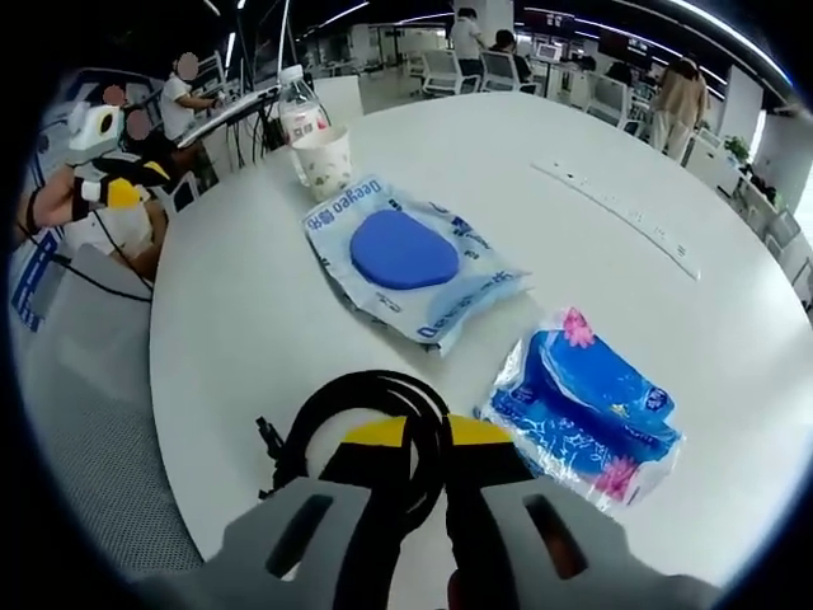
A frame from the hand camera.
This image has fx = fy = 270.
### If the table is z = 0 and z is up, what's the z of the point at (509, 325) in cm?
0.0

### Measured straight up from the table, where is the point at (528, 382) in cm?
1.7

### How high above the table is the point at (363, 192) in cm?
2.0

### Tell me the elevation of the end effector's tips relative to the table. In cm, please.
3.0

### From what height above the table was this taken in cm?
16.6

